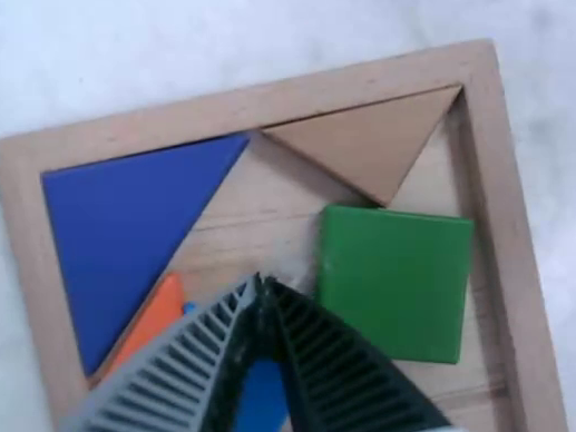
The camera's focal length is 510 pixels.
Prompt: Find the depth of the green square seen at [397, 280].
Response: 4.3 in

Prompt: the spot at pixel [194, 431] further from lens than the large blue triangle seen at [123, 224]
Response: no

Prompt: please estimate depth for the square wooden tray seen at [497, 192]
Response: 4.4 in

